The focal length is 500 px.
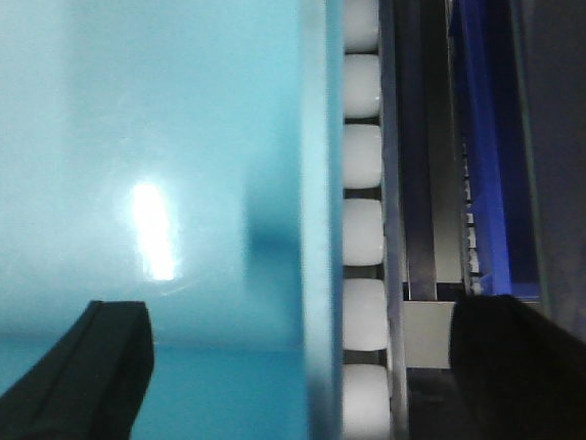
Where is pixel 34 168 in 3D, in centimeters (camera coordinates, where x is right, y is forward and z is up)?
(-10.9, 21.5, 2.2)

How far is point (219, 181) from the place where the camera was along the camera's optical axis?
0.212 m

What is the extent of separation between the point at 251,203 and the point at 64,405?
0.143 meters

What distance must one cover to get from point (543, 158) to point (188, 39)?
0.152 meters

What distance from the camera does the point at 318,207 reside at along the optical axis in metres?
0.103

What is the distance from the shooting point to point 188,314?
0.217m

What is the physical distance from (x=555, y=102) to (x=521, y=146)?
0.022 m

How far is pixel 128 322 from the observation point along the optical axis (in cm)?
9.9

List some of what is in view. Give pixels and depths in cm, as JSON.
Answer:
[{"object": "pale blue bin", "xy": [126, 119], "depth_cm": 20.9}]

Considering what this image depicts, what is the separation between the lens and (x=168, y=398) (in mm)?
200

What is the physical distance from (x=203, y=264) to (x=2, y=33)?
0.129m

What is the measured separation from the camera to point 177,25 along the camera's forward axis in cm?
20.6

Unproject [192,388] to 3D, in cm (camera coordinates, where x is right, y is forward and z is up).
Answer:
(-3.9, 20.3, -6.6)

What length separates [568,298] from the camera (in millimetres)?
193

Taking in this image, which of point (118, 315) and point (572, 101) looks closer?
point (118, 315)

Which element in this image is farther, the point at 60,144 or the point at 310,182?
the point at 60,144

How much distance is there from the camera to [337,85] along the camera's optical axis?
106 millimetres

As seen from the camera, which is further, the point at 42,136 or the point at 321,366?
the point at 42,136
